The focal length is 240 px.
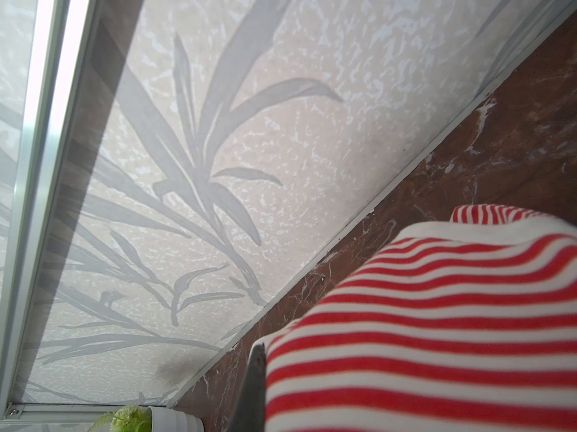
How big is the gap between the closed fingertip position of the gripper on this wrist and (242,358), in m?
0.458

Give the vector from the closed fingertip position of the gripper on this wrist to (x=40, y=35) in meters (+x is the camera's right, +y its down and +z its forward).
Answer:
(-0.181, -0.180, 0.075)

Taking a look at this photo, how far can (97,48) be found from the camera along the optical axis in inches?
8.40

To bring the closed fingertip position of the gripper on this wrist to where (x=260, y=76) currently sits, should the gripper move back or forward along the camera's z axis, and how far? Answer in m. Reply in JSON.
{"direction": "forward", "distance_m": 0.169}

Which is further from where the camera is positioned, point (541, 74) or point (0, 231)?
point (0, 231)

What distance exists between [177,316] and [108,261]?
18.6cm

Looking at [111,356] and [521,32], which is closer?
[521,32]

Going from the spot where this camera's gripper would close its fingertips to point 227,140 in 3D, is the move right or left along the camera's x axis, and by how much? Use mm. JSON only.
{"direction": "left", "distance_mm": 69}

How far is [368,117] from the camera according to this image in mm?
322

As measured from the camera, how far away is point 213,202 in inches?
13.59

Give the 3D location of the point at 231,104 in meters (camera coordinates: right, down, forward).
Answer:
(-0.066, -0.119, 0.273)

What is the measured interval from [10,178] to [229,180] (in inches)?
10.05

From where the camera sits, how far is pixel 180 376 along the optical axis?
653 millimetres

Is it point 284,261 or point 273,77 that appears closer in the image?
point 273,77

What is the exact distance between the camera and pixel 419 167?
334mm

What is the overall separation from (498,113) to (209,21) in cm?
31.5

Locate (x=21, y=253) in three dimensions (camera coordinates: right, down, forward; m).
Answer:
(-0.336, 0.044, 0.277)

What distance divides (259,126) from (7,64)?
24.3cm

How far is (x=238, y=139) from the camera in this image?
0.299 meters

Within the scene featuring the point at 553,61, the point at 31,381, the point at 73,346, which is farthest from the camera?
the point at 31,381

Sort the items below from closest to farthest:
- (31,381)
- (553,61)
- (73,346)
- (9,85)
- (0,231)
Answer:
(9,85)
(553,61)
(0,231)
(73,346)
(31,381)

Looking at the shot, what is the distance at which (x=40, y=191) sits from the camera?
9.37 inches

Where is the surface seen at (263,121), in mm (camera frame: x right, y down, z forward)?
(-32, -106, 293)

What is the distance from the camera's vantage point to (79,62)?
189mm

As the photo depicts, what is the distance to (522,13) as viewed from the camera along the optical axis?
0.287m

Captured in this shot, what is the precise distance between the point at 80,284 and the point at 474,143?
0.594m
